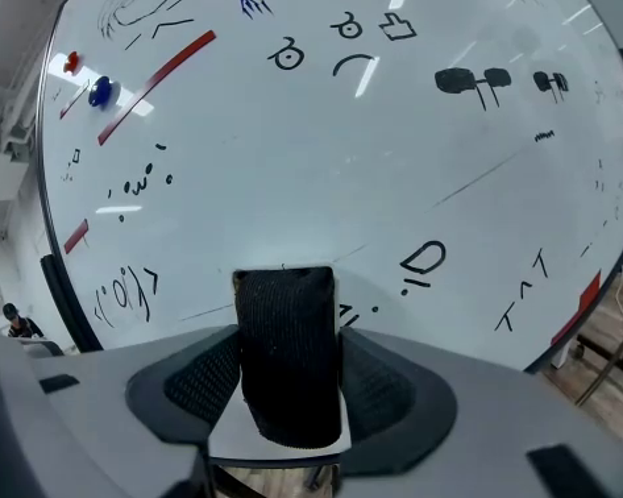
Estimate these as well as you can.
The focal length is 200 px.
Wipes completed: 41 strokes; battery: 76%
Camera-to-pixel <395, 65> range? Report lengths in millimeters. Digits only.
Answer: 89
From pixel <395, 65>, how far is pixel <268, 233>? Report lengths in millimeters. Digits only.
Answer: 132
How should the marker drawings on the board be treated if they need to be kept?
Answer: Avoid rubbing or brushing against them.
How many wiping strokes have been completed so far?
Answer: 41 strokes have been completed.
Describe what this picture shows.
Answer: A gripper holds a dark ribbed block in front of a large whiteboard covered with small black doodles and text faces, with a few red strips and colored magnets on it.
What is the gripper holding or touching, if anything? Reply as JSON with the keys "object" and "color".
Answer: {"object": "ribbed block, likely a whiteboard eraser", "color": "black"}
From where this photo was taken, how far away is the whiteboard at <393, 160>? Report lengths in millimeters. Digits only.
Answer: 102
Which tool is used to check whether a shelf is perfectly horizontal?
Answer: A spirit level
